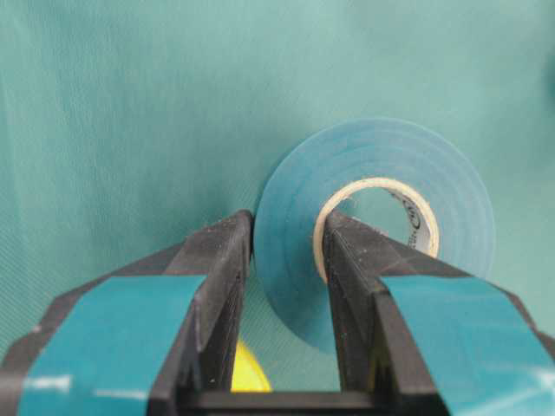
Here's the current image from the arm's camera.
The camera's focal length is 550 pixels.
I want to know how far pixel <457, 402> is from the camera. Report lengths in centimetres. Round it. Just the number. 7
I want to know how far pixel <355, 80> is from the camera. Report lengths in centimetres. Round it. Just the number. 21
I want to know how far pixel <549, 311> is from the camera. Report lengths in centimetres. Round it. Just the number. 22
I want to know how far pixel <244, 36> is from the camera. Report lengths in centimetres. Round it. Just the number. 20
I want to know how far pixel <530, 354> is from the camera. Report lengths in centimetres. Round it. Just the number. 7
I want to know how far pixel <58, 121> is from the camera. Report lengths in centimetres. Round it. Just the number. 19
